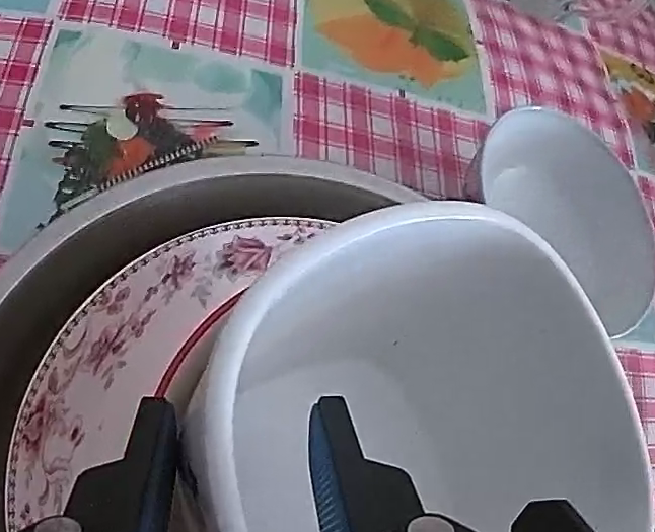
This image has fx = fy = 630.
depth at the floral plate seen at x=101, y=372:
7 inches
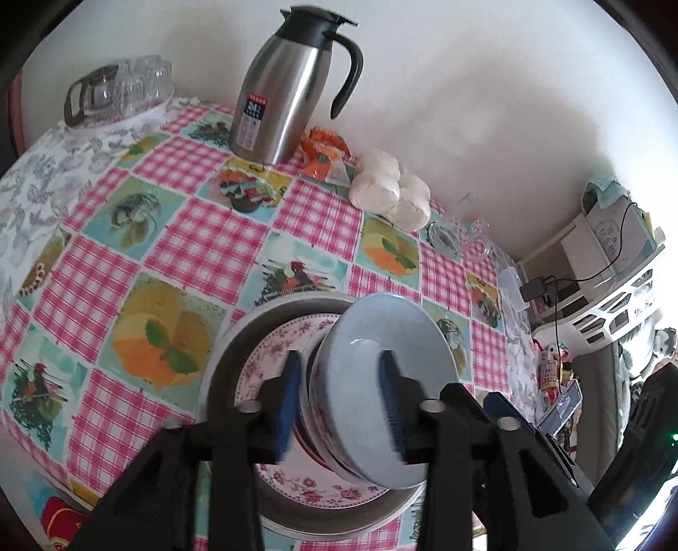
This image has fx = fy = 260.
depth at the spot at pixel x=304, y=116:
14 inches
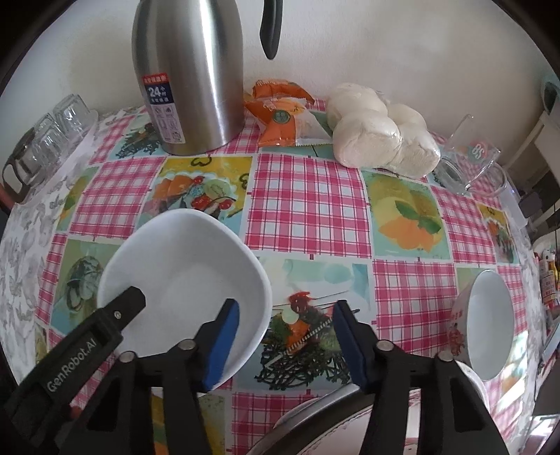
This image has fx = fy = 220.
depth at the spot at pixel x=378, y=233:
8 inches
